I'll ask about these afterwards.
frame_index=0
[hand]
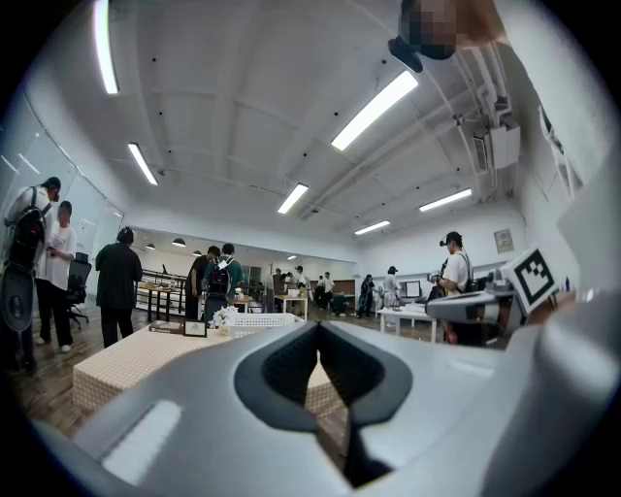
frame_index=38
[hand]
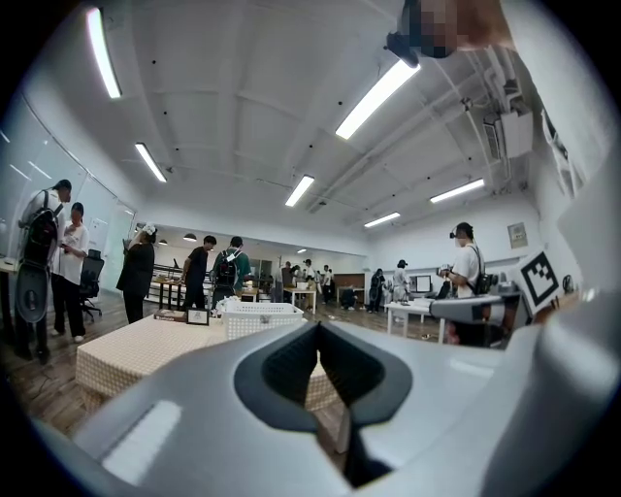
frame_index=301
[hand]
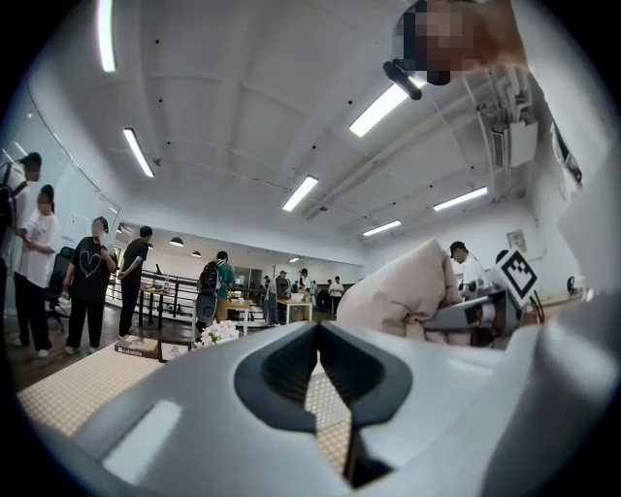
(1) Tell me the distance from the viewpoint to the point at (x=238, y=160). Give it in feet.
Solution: 8.8 feet
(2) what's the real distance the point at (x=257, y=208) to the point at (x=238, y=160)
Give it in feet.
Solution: 4.5 feet
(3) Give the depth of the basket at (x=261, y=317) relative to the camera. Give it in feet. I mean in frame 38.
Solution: 1.8 feet
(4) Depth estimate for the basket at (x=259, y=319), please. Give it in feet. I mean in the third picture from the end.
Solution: 2.4 feet
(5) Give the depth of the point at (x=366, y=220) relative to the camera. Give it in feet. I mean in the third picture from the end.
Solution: 15.3 feet
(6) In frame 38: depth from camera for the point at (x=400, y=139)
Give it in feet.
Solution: 6.5 feet
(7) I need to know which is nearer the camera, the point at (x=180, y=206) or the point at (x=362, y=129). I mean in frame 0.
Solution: The point at (x=362, y=129)
